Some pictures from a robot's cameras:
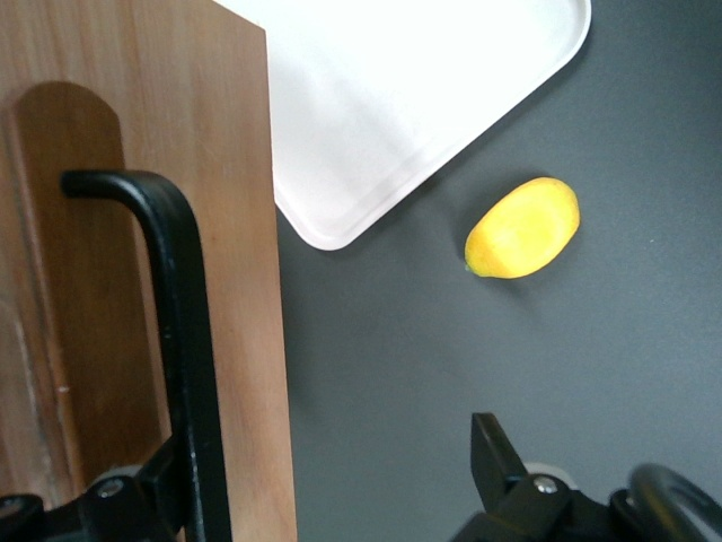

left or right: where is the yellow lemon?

right

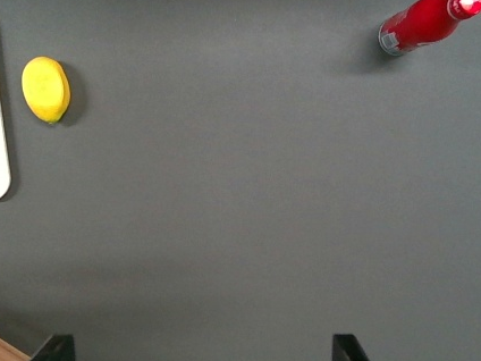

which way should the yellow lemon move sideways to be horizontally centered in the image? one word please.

right

